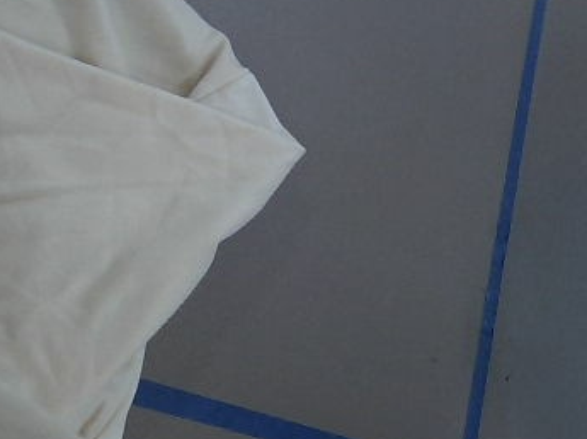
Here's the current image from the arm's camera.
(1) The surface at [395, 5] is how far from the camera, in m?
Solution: 0.399 m, roughly.
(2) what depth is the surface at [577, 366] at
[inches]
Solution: 17.7 in.
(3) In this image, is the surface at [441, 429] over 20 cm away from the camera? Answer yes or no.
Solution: yes
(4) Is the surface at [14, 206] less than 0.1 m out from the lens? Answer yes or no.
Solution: no
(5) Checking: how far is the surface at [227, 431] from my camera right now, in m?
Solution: I'd say 0.304 m.
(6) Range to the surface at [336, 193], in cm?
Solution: Around 35.7 cm.
